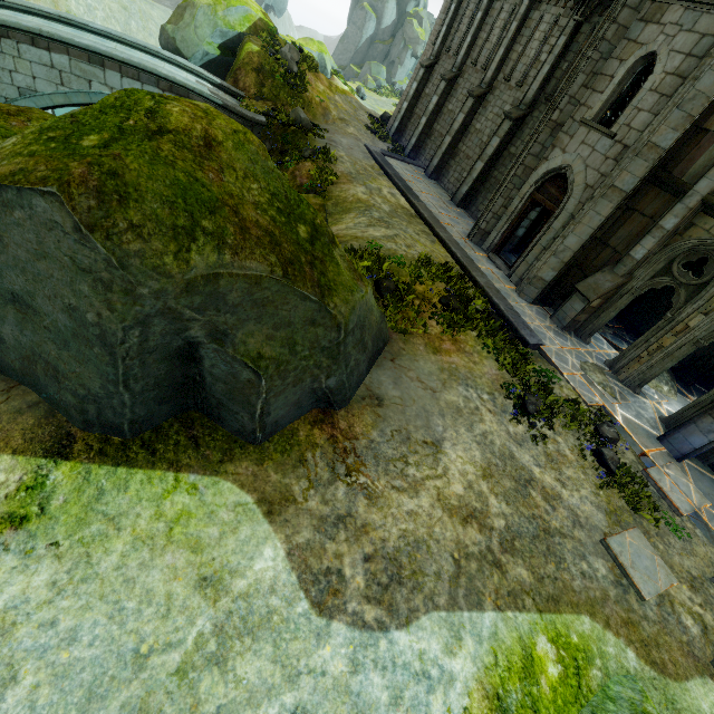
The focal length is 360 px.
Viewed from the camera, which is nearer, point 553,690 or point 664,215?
point 553,690

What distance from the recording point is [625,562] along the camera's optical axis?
644cm

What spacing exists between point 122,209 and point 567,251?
1252 centimetres

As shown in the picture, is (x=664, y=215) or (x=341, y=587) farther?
(x=664, y=215)

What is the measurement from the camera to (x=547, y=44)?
1534 cm

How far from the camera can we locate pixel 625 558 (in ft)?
21.3

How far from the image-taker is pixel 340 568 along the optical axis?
4.85 metres

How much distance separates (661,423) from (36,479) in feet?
45.7

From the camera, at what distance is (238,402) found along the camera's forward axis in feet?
17.4

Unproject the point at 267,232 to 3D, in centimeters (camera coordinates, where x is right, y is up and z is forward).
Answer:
(-132, 183, 525)

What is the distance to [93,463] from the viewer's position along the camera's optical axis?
4605 millimetres

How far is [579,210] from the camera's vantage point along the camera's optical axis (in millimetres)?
11633

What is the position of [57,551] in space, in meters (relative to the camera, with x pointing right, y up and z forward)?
(-3.27, -2.12, 3.90)

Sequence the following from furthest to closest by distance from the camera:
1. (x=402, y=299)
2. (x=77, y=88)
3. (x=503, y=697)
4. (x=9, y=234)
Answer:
1. (x=77, y=88)
2. (x=402, y=299)
3. (x=503, y=697)
4. (x=9, y=234)

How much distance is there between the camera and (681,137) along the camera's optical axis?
9.57m

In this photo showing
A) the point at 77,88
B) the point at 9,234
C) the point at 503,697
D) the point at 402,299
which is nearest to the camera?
the point at 9,234

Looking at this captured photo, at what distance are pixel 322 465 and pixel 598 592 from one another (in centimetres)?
516

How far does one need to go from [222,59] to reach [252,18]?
3114 millimetres

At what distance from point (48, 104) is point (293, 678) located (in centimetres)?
2033

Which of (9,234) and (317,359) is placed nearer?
(9,234)

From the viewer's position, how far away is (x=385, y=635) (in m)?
4.50

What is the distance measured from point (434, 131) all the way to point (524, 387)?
18786mm

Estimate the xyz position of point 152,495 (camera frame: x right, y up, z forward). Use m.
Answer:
(-2.64, -1.79, 4.61)
